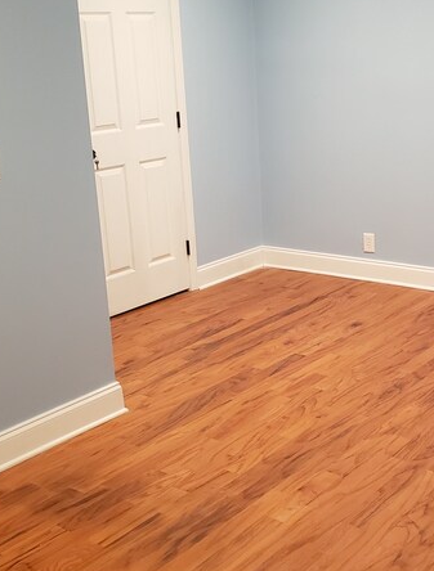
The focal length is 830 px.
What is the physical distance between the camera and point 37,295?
318 cm

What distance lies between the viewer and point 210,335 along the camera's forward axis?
4512mm

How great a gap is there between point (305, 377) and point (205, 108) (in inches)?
82.9

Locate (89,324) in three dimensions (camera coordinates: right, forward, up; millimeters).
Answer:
(-512, 3404, -160)

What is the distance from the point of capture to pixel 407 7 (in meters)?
4.72

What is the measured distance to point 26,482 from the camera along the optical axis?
306 cm

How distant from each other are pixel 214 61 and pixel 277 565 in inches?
140

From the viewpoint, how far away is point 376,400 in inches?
140

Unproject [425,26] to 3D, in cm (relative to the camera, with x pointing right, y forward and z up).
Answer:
(120, 468, 149)

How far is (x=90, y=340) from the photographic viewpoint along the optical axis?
3.42m

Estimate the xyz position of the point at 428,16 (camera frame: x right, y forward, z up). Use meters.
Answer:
(1.20, 4.66, 1.54)

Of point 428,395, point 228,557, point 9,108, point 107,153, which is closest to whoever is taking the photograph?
point 228,557

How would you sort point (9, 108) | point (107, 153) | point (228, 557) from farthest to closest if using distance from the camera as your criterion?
point (107, 153), point (9, 108), point (228, 557)

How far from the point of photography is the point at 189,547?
2596mm

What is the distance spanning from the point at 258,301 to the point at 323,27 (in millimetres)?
1746

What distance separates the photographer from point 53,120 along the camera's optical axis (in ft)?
10.3

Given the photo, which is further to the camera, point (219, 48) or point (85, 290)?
point (219, 48)

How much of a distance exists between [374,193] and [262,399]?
6.65 feet

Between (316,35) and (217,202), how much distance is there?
1.22 metres

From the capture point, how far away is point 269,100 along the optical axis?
551 centimetres

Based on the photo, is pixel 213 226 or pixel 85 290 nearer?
pixel 85 290

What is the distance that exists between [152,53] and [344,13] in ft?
3.91

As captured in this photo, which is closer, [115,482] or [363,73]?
[115,482]
